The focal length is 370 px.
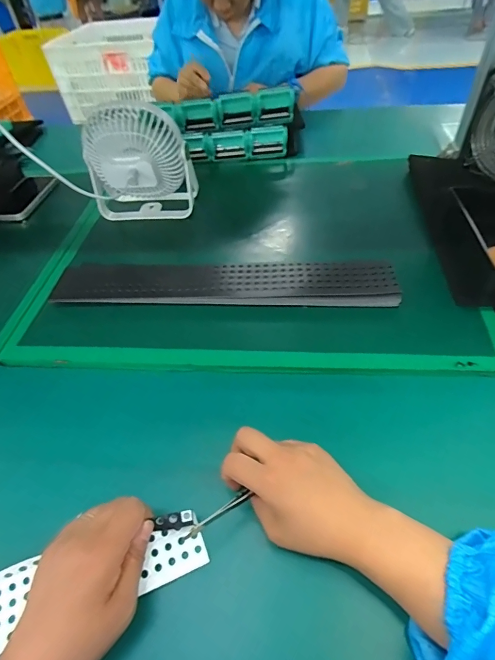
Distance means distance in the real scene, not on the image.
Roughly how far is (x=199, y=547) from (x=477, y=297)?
0.386m

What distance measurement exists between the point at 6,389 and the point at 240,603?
0.356 meters

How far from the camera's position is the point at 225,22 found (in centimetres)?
76.0

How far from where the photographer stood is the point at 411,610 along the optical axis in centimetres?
24.9

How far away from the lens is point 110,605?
25.3cm

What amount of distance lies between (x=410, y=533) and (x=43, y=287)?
1.668 feet

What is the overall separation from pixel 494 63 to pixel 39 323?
0.718m

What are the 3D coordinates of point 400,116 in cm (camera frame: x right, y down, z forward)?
(50.4, -70.4, 121.4)

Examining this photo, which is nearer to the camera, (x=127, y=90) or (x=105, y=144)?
(x=105, y=144)

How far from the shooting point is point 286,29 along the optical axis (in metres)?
0.789

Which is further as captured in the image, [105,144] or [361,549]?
[105,144]

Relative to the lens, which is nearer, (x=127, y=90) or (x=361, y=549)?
(x=361, y=549)

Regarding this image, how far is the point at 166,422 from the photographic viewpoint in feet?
1.501

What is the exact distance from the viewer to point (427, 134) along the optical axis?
126.8 centimetres

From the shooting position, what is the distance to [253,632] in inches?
11.40

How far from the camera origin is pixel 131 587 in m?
0.268

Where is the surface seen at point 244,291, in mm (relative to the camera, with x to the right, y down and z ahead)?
(-3, -47, 460)

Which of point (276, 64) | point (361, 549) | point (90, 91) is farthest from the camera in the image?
point (90, 91)

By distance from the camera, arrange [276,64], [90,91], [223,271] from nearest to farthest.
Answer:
[223,271] < [276,64] < [90,91]

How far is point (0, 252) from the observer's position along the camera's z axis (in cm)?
56.2

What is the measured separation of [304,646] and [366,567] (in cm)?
8.6

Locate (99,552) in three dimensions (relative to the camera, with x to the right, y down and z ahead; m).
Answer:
(-0.107, 0.160, 0.265)

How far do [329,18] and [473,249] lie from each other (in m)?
0.725
